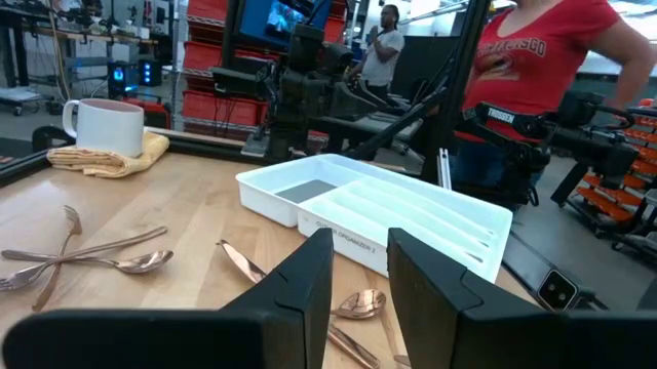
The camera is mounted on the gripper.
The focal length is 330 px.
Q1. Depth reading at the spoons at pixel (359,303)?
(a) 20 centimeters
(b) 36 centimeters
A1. (b)

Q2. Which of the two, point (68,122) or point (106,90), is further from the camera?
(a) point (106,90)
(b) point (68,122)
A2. (a)

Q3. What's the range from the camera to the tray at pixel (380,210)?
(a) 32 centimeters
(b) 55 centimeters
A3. (b)

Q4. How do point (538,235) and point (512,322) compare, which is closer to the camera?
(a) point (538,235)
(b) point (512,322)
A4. (b)

